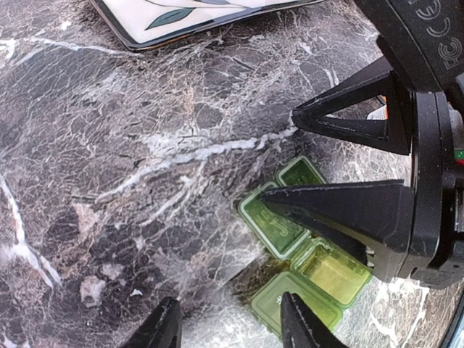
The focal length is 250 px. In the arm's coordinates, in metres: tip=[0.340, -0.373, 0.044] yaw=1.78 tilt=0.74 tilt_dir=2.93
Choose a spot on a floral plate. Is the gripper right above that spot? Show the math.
Floral plate: pixel (146, 25)
Where the gripper would land: (212, 292)
Error right in the picture ≈ -0.046 m
Error up in the picture ≈ 0.145 m
Picture right, in the arm's axes = (cos(yaw), sin(yaw)) = (cos(1.78), sin(1.78)) = (-0.208, 0.978)
Picture up, in the arm's axes = (-sin(yaw), cos(yaw)) = (-0.978, -0.208)
Move = error right * picture right + error up * picture up = -0.046 * (-0.208, 0.978) + 0.145 * (-0.978, -0.208) = (-0.132, -0.075) m
Goal = tip + move = (0.340, -0.373) + (-0.132, -0.075) = (0.208, -0.448) m
Length of the move = sqrt((-0.132)^2 + (-0.075)^2) = 0.152 m
Lined up (within 0.02 m)? 0.152 >= 0.02, so no
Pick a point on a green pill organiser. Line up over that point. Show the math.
Green pill organiser: pixel (328, 278)
Where the gripper would land: (212, 292)
Error right in the picture ≈ 0.058 m
Error up in the picture ≈ 0.004 m
Picture right, in the arm's axes = (cos(yaw), sin(yaw)) = (cos(1.78), sin(1.78)) = (-0.208, 0.978)
Picture up, in the arm's axes = (-sin(yaw), cos(yaw)) = (-0.978, -0.208)
Move = error right * picture right + error up * picture up = 0.058 * (-0.208, 0.978) + 0.004 * (-0.978, -0.208) = (-0.016, 0.056) m
Goal = tip + move = (0.340, -0.373) + (-0.016, 0.056) = (0.324, -0.317) m
Length of the move = sqrt((-0.016)^2 + 0.056^2) = 0.058 m
Lined up already (within 0.02 m)? 0.058 >= 0.02, so no
